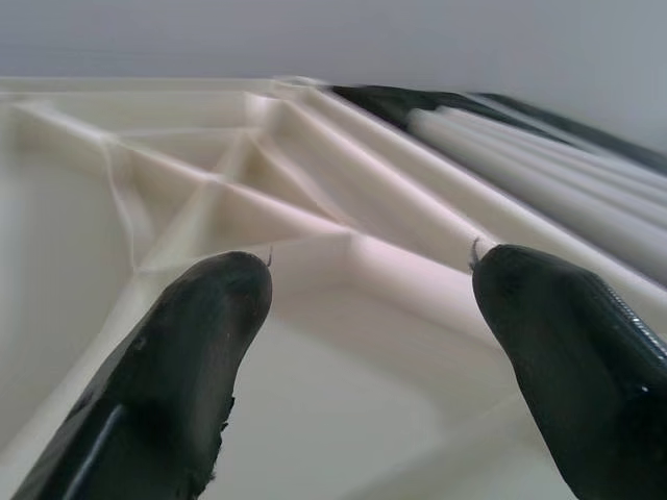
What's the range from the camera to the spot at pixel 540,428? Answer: I'd estimate 3.0 in.
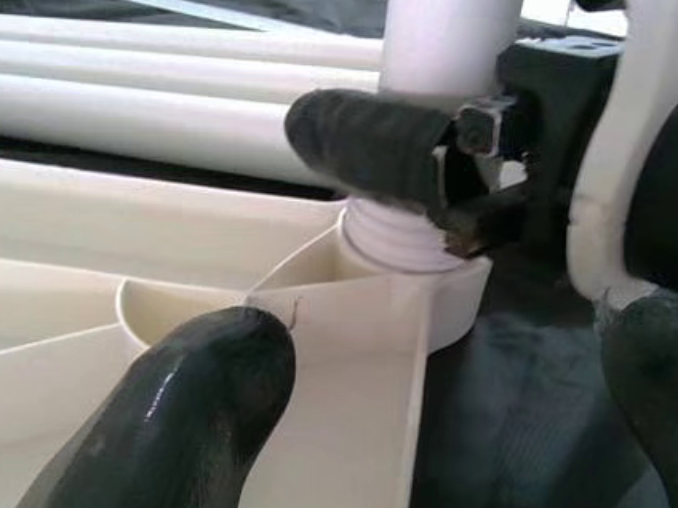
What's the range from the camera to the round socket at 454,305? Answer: I'd estimate 8.8 in.
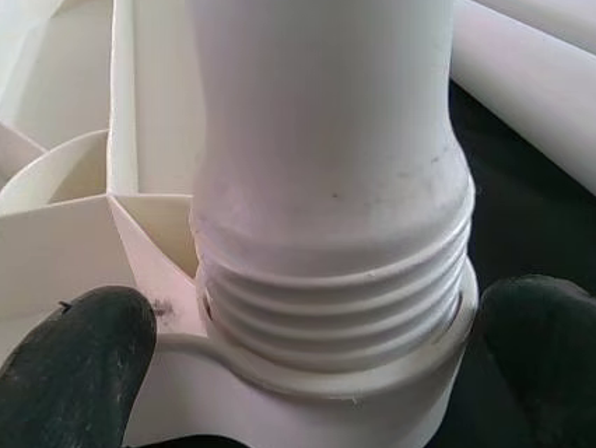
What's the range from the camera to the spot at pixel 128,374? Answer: I'd estimate 3.1 in.
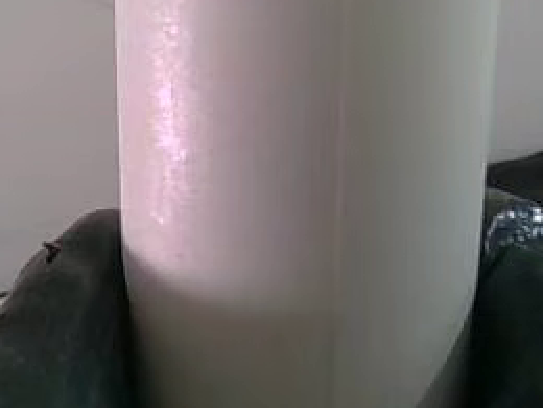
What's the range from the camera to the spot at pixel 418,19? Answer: I'd estimate 2.6 in.
